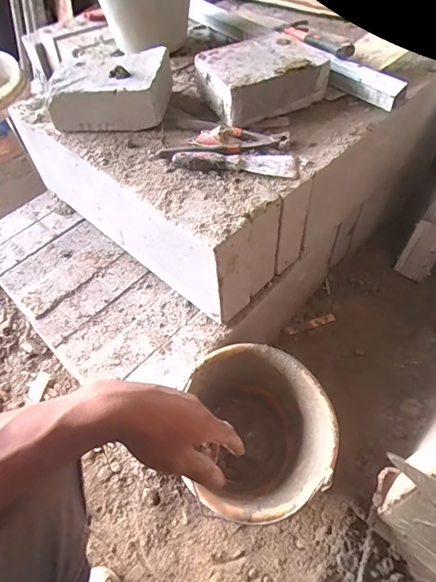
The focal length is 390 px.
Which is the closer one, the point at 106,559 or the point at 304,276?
the point at 106,559

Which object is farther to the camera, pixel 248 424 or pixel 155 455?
pixel 248 424

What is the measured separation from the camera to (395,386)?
0.782m

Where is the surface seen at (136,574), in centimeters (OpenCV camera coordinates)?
(-12.9, 45.2, 61.5)

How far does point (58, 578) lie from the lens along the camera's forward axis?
0.331m

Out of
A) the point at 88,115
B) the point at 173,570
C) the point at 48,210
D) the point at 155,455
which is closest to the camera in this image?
the point at 155,455

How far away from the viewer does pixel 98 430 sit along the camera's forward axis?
1.022ft

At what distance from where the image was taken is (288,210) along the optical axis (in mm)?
615

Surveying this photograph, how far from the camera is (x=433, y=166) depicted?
3.465ft

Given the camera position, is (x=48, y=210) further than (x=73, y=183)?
Yes

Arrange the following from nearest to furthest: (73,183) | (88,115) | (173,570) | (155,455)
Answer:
1. (155,455)
2. (173,570)
3. (88,115)
4. (73,183)

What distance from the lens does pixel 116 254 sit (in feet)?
2.628

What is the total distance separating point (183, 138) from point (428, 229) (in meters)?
0.607

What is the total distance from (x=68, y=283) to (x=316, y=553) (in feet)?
2.083

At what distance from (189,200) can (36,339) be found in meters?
0.571

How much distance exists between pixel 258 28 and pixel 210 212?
22.26 inches

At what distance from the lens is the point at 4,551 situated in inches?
11.85

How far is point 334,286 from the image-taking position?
3.154ft

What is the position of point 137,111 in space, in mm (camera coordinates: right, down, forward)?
(-140, -312, 672)

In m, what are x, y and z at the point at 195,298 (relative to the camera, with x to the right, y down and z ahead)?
(-0.039, 0.014, 0.688)

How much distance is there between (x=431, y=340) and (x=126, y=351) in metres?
0.636

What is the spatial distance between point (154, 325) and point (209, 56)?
0.497 m

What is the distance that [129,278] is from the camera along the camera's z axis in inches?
30.25
